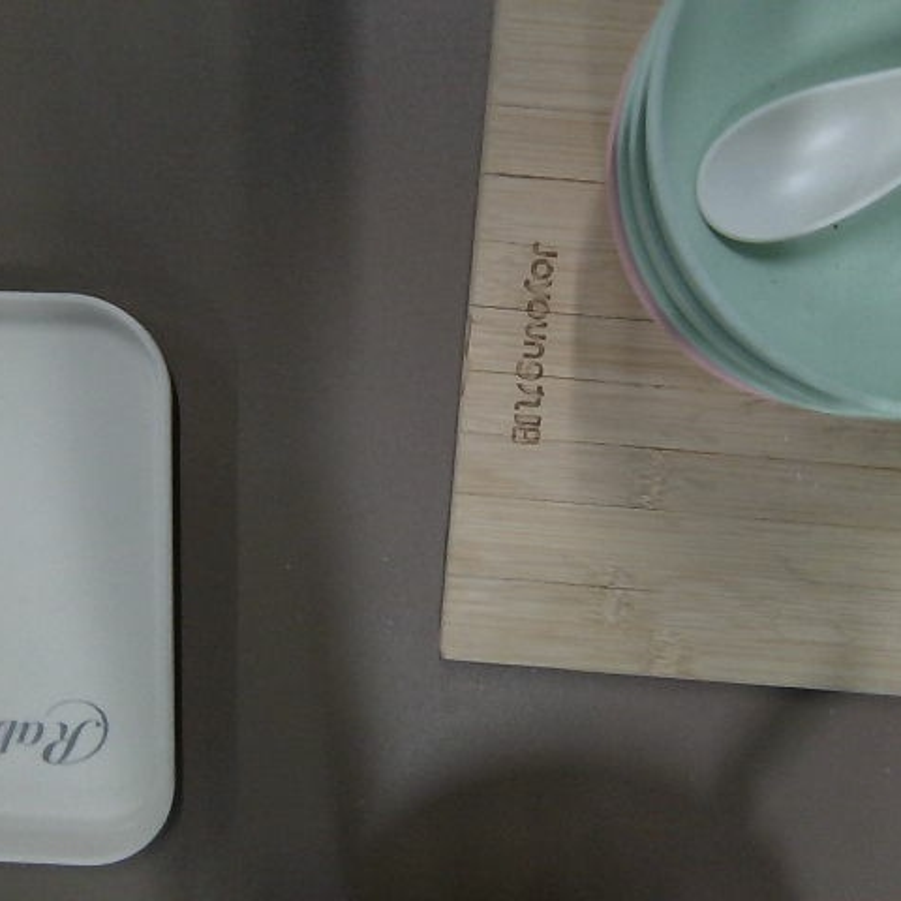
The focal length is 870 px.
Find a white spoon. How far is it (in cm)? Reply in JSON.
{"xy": [832, 151], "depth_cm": 23.1}
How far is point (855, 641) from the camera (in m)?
0.320
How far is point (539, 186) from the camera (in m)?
0.296
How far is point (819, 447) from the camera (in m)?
0.309
